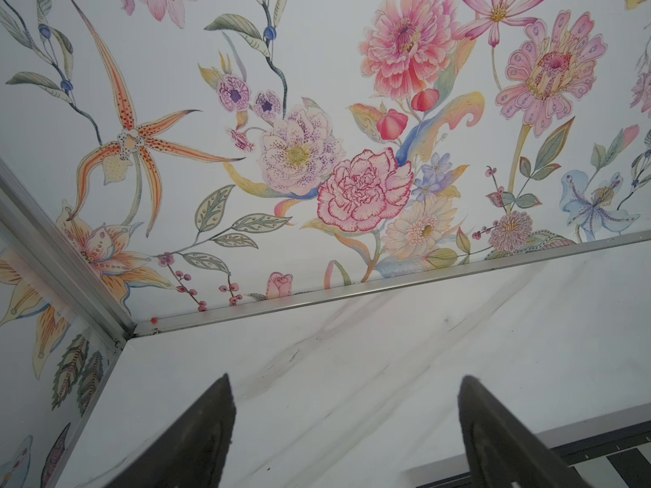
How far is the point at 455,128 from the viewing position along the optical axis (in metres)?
0.392

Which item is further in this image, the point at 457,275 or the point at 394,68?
the point at 457,275

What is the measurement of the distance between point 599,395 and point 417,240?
0.303 metres

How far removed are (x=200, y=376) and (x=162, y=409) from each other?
53 mm

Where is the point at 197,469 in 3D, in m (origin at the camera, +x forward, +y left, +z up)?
(0.080, 0.035, -0.058)

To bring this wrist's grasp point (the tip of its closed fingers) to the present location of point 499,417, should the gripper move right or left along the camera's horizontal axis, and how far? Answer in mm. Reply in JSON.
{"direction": "right", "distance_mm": 40}

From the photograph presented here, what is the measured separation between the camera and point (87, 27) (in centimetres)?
29.0

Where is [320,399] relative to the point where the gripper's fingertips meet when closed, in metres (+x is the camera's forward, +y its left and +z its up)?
(0.267, 0.012, -0.139)

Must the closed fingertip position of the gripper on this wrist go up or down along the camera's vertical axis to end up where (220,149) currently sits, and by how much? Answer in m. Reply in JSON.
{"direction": "up", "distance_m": 0.166}

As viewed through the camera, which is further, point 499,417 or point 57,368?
point 57,368

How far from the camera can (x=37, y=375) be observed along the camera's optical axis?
391 millimetres

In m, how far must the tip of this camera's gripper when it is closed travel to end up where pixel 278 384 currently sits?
0.324

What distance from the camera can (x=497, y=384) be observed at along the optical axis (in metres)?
0.341

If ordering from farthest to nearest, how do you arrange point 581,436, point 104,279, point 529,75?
point 104,279 > point 529,75 > point 581,436

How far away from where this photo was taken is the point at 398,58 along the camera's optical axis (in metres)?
0.334

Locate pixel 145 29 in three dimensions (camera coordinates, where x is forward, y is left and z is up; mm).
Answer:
(295, 185, 209)

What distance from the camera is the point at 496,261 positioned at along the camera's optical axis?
20.07 inches

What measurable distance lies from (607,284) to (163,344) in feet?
2.410

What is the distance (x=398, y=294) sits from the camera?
47.1 centimetres

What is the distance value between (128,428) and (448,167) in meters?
0.558

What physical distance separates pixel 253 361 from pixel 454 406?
10.95 inches

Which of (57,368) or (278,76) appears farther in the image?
(57,368)

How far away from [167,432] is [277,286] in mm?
443

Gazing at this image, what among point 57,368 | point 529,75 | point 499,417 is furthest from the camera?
point 57,368

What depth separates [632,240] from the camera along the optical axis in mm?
512

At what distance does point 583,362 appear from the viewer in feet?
1.125

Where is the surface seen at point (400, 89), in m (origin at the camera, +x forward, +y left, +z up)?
(0.354, -0.101, 0.193)
